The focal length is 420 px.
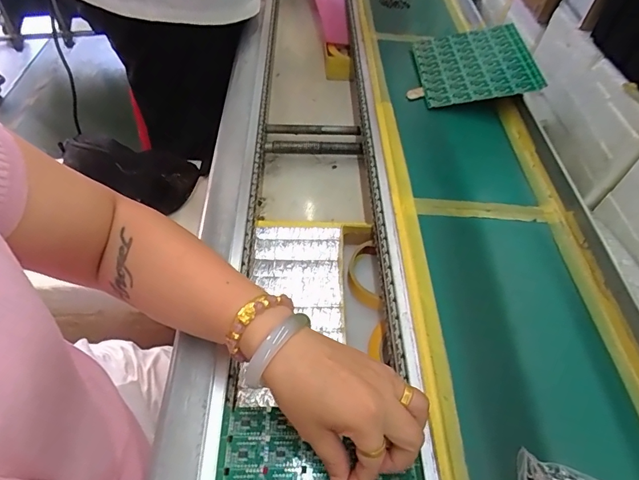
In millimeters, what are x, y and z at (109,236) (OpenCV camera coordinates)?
(-175, -3, 355)

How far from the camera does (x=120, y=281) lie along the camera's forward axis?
0.351 m

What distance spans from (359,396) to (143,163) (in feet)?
2.010

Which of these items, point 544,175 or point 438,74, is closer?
point 544,175

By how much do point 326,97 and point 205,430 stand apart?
0.838 meters

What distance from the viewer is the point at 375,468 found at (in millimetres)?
279

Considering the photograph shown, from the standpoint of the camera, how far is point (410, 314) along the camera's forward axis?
388mm

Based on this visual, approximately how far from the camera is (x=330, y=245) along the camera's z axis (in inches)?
22.15

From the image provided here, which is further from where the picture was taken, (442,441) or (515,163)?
(515,163)

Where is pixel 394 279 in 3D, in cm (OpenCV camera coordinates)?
(7.3, 3.9, 41.3)

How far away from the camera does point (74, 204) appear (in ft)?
1.133

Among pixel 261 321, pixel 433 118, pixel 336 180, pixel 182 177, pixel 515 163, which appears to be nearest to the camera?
pixel 261 321

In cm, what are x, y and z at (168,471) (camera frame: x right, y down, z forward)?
(-10.7, 16.4, 30.3)

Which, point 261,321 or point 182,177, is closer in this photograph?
point 261,321

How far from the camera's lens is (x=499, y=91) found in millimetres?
560

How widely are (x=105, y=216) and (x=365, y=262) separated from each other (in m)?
0.301

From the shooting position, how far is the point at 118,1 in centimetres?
57.4

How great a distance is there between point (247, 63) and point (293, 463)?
55.2 centimetres

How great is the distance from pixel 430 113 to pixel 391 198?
0.188m

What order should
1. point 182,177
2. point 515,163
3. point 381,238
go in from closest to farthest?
point 381,238 → point 515,163 → point 182,177

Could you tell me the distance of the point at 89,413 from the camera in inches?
11.03

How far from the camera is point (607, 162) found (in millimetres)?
525

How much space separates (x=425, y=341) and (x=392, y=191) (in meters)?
0.182
